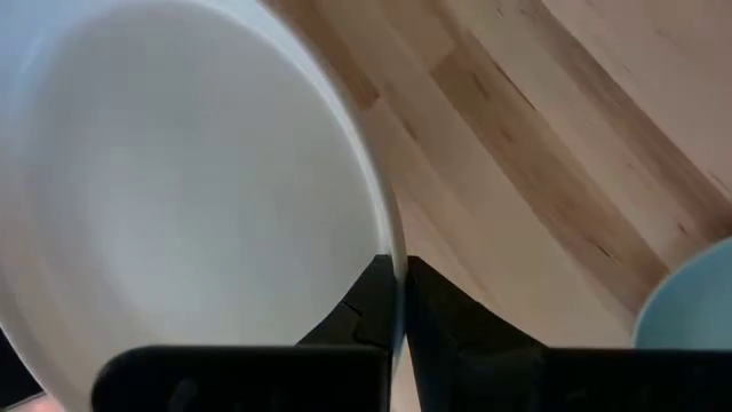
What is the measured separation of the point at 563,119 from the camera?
246 mm

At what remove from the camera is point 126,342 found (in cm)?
16.2

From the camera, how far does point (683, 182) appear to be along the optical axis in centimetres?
21.4

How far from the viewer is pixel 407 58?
30.8 centimetres

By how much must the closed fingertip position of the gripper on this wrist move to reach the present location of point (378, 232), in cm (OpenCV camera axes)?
(-0.7, -1.2, 0.2)

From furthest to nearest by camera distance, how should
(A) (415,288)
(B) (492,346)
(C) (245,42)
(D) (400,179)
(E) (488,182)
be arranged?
1. (D) (400,179)
2. (E) (488,182)
3. (C) (245,42)
4. (A) (415,288)
5. (B) (492,346)

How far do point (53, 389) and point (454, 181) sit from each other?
0.268 metres

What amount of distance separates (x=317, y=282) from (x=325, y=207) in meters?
0.027

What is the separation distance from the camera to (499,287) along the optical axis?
11.31 inches

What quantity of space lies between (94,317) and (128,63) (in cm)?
11.1

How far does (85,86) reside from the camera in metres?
0.141

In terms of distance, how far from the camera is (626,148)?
22.8cm

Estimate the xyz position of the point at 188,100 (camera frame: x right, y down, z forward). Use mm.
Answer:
(-65, -39, 133)

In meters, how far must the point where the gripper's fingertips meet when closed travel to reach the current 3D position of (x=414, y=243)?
0.220

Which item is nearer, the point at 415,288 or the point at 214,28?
the point at 415,288

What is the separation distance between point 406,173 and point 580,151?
134 mm

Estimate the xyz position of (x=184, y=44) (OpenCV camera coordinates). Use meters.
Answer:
(-0.063, -0.057, 0.126)

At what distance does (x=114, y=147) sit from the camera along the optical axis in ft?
0.485

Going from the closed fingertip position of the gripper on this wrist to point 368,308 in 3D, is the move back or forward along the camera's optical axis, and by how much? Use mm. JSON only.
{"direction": "back", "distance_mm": 37}

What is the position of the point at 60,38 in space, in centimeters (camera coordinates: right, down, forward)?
(-11.3, -6.3, 13.5)

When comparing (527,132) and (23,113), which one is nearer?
(23,113)

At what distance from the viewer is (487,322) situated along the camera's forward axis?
67 millimetres

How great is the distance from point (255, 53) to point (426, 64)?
210 millimetres

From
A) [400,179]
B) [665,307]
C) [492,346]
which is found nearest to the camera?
[492,346]

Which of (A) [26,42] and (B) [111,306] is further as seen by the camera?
(B) [111,306]

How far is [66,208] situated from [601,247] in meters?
0.297

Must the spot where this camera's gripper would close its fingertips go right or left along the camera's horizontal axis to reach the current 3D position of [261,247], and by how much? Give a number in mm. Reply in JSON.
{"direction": "left", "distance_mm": 50}
